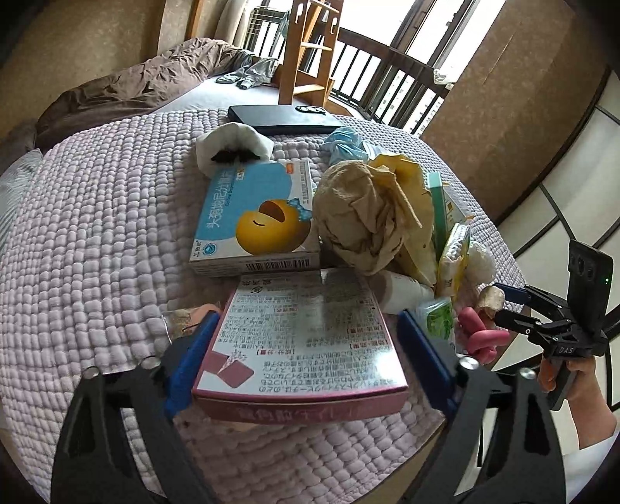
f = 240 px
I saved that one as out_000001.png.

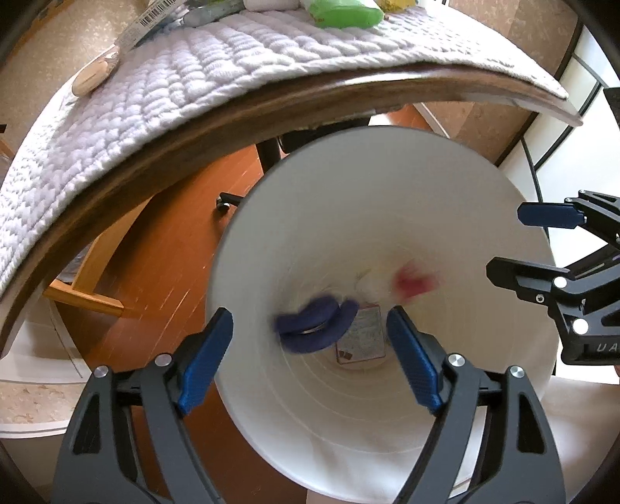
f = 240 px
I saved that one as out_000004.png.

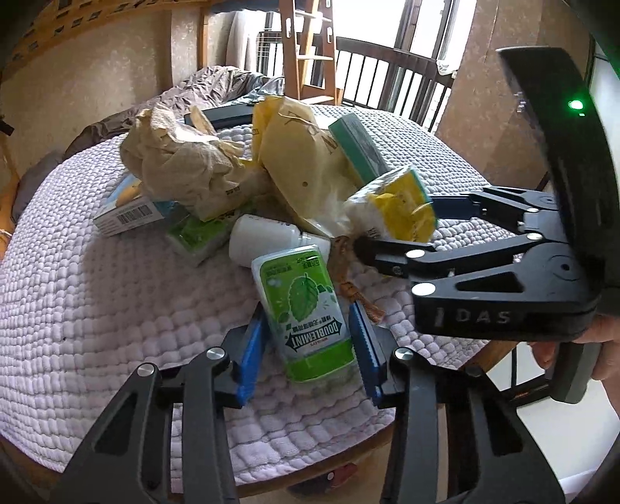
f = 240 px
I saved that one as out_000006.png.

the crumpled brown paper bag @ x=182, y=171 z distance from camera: 0.095 meters
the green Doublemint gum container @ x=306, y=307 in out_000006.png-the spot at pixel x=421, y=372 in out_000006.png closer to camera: the spot at pixel x=421, y=372 in out_000006.png
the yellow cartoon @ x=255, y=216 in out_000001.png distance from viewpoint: 0.147 meters
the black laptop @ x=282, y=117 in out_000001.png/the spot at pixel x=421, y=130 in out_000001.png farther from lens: the spot at pixel x=421, y=130 in out_000001.png
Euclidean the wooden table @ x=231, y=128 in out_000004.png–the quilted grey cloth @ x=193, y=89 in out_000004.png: 0.022 meters
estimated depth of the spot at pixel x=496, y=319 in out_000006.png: 0.061 meters
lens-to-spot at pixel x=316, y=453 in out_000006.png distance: 0.086 meters
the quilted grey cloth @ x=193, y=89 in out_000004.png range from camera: 0.057 meters
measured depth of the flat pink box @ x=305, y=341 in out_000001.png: 0.090 meters
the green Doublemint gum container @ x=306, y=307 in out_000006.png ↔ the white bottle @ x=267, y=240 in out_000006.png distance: 0.043 meters
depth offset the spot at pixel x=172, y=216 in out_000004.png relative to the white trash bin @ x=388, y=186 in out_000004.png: 0.822 meters
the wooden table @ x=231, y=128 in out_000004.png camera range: 0.062 meters
